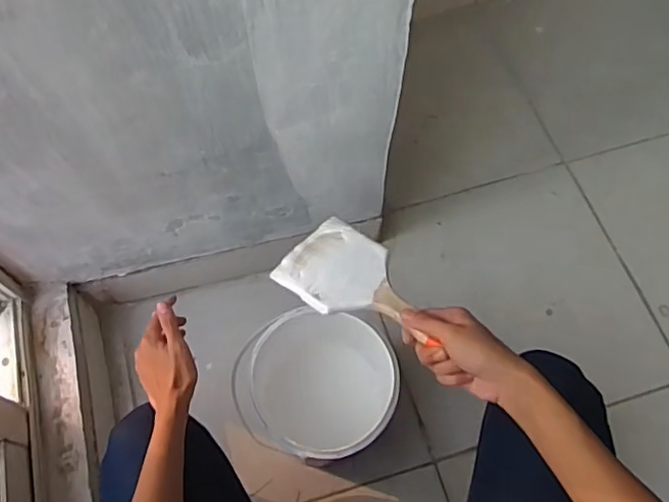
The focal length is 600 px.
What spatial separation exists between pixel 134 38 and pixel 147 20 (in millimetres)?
21

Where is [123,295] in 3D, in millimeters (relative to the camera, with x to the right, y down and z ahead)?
(-323, 68, 901)

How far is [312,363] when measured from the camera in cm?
84.5

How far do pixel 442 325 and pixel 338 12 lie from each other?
0.297 metres

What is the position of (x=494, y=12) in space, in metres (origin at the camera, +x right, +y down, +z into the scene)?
(0.311, -0.465, 1.179)

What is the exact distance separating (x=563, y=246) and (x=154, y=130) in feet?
2.227

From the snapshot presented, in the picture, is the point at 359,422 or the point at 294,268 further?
the point at 359,422

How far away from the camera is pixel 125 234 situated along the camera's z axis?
0.772m

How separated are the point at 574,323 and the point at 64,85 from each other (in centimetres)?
78.6

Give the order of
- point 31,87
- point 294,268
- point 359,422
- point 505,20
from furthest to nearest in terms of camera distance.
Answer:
point 505,20 > point 359,422 > point 294,268 > point 31,87

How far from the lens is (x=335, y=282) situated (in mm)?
611

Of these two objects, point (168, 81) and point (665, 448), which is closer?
point (168, 81)

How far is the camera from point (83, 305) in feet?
2.813

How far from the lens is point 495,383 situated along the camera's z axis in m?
0.530

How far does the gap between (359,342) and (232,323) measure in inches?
8.92

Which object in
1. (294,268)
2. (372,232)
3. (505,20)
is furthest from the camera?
(505,20)

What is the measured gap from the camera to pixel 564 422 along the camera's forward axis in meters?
0.498

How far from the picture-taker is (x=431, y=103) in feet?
3.624

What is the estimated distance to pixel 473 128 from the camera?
108.4 cm

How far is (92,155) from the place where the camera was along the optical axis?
0.613 metres

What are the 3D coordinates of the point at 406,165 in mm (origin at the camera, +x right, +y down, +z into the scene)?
(127, -151, 1064)

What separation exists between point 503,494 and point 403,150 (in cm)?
61.0

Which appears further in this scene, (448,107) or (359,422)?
(448,107)
